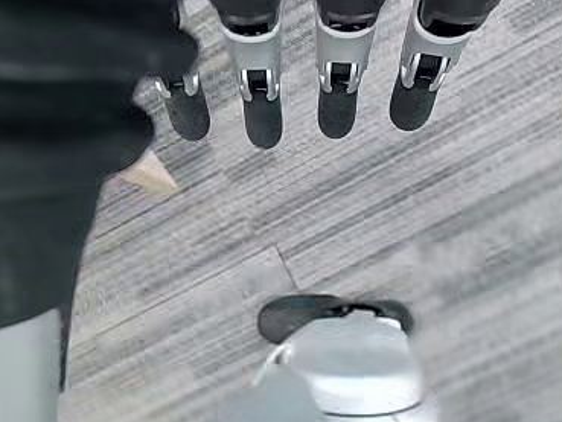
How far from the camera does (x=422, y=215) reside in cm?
57.9

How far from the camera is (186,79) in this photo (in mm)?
144

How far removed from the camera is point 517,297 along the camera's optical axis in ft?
1.853

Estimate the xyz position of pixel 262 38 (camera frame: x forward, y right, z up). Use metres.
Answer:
(0.148, -0.006, 0.051)

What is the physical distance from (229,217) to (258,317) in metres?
0.130

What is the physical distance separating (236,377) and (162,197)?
245 mm

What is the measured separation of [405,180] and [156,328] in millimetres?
357

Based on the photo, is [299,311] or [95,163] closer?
[95,163]

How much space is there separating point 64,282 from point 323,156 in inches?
21.12

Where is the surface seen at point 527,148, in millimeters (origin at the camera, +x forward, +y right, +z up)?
(579, 279, 69)

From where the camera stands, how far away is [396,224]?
0.580 meters

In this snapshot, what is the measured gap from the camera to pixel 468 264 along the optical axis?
0.571 m

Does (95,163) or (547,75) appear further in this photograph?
(547,75)

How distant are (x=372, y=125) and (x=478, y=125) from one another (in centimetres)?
12.0

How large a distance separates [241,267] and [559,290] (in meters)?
0.362

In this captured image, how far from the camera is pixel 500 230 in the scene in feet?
1.877

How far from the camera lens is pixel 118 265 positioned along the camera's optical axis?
0.605m

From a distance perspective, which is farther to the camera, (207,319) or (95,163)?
(207,319)

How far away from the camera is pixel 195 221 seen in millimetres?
601

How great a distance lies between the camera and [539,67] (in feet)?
1.927

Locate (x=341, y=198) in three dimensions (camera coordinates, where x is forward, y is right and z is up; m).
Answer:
(0.588, 0.073, 0.014)
